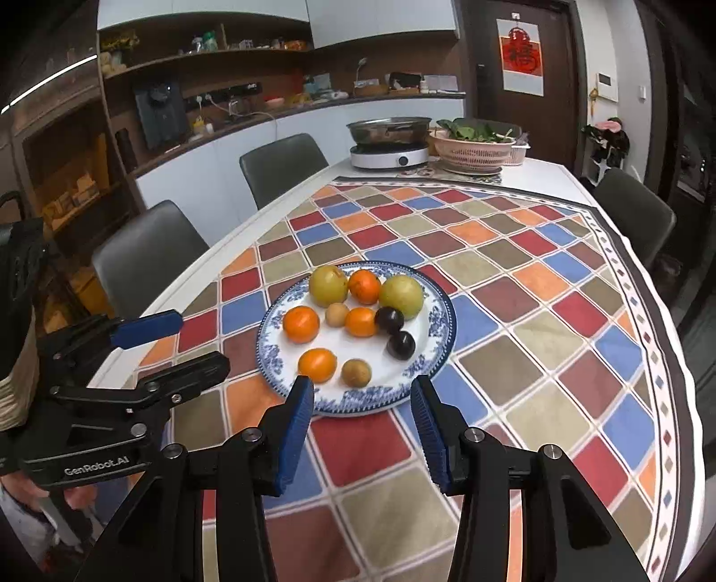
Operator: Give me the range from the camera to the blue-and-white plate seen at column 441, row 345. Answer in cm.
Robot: About 25.5 cm
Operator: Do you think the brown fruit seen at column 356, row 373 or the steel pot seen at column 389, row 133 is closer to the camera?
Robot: The brown fruit
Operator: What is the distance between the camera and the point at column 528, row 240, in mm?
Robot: About 394 mm
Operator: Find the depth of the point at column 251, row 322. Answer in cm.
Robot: About 33.7 cm
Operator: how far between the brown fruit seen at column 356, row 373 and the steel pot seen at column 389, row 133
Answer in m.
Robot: About 0.676 m
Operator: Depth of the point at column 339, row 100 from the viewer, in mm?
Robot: About 1581 mm
